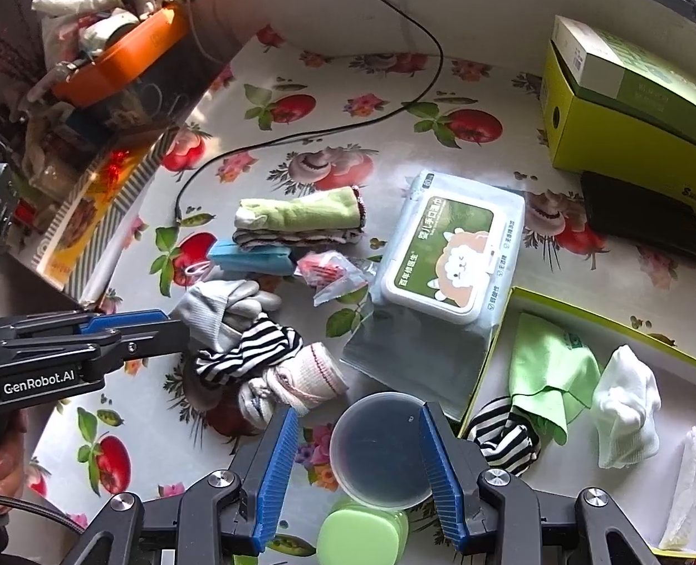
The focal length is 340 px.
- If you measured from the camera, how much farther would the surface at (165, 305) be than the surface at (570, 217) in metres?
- 0.063m
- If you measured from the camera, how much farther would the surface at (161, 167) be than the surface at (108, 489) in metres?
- 0.147m
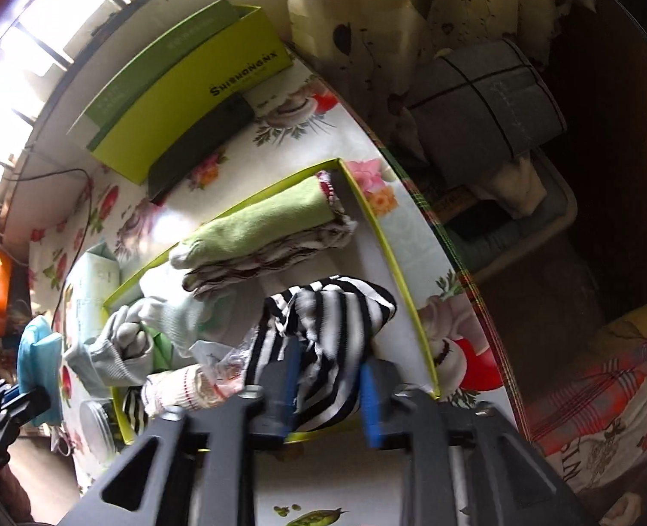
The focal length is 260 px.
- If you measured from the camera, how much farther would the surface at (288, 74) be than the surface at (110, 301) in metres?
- 0.054m
